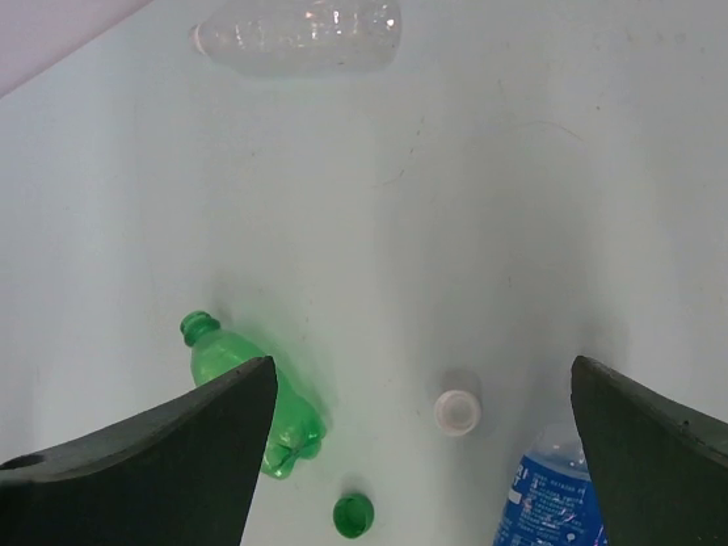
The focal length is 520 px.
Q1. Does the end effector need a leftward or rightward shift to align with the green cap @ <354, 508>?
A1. left

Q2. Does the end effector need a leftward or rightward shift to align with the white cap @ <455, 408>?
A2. right

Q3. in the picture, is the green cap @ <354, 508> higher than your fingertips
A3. no

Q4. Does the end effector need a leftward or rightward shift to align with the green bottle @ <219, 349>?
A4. left

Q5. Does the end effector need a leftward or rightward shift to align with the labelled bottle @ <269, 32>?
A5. left

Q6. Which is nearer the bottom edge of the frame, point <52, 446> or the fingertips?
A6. point <52, 446>

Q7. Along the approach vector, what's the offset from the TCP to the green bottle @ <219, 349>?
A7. ~5.8 inches

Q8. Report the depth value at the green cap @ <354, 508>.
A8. ~15.4 inches

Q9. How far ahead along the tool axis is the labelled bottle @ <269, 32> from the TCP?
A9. ~15.5 inches

